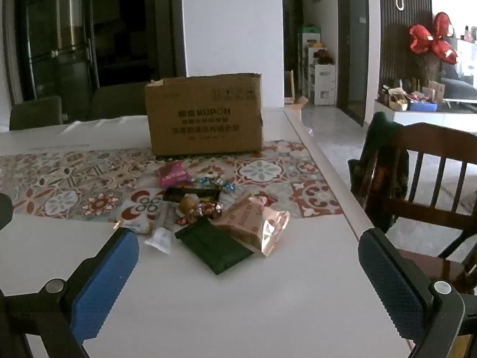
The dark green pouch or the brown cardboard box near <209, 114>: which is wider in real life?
The brown cardboard box

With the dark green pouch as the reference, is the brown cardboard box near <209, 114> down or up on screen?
Up

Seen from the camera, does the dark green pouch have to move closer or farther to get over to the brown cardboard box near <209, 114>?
Farther

